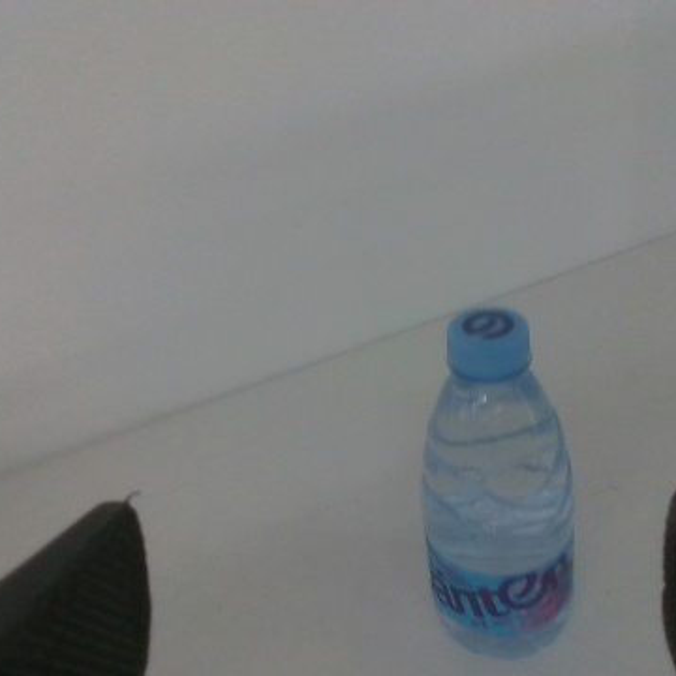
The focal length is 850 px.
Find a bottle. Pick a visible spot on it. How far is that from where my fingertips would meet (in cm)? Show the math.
Where the fingertips would meet: at (406, 560), depth ≈ 11.9 cm
Bottle: at (496, 459), depth ≈ 33.2 cm
Forward = object depth − fingertip depth = 33.2 − 11.9 = 21.3 cm
Right of the fingertips ≈ 4.2 cm
Down from the fingertips ≈ 1.6 cm
Distance = √(forward² + right² + down²) = √(21.3² + 4.2² + 1.6²) = 21.8 cm
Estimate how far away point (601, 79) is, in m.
0.611
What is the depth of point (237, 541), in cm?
48.9
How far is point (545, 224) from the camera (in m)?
0.651
